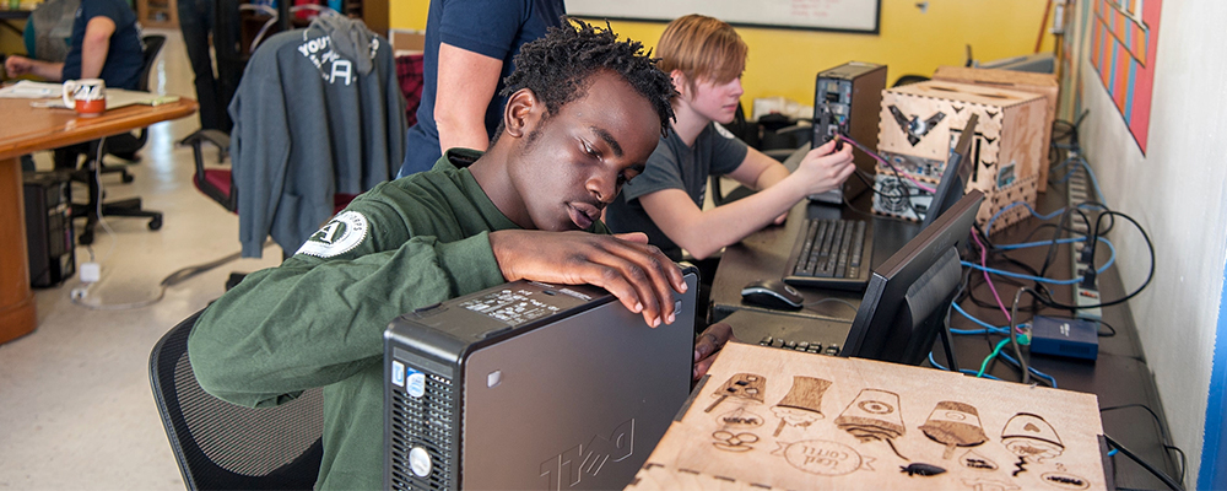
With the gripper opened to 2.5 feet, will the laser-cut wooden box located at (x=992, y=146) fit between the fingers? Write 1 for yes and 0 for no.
1
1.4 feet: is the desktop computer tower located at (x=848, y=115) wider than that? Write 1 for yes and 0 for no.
0
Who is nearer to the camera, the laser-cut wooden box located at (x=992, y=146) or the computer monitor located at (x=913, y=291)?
The computer monitor.
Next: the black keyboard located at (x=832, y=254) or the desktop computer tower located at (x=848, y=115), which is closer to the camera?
The black keyboard.
